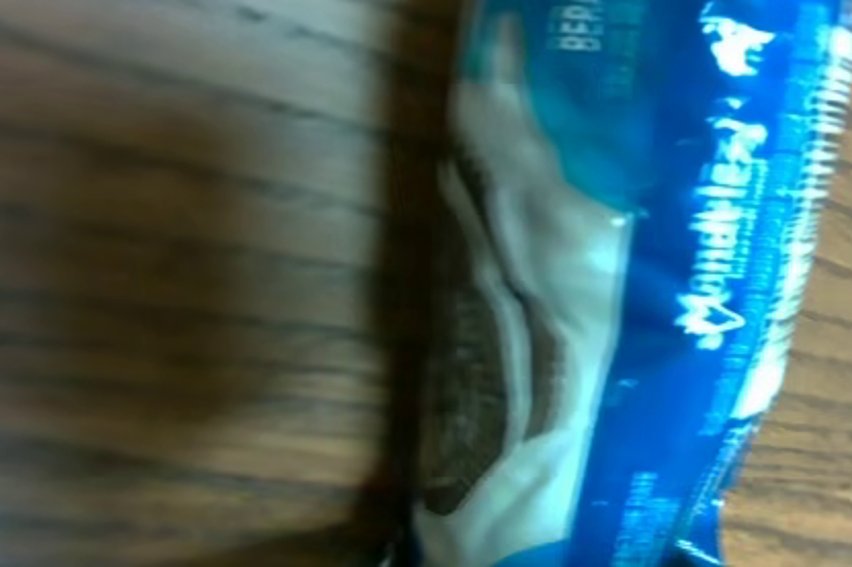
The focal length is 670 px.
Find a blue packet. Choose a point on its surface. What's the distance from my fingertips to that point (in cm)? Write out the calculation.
Where the fingertips would meet: at (514, 561), depth: about 9.5 cm
Blue packet: at (656, 64), depth: about 5.9 cm
Forward = object depth - fingertip depth = 5.9 - 9.5 = -3.6 cm
Right of the fingertips: about 1.3 cm
Down from the fingertips: about -5.7 cm
Distance = sqrt(forward^2 + right^2 + down^2) = sqrt((-3.6)^2 + 1.3^2 + (-5.7)^2) = 6.9 cm
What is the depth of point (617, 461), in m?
0.067
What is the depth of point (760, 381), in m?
0.071
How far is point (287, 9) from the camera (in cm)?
7.7
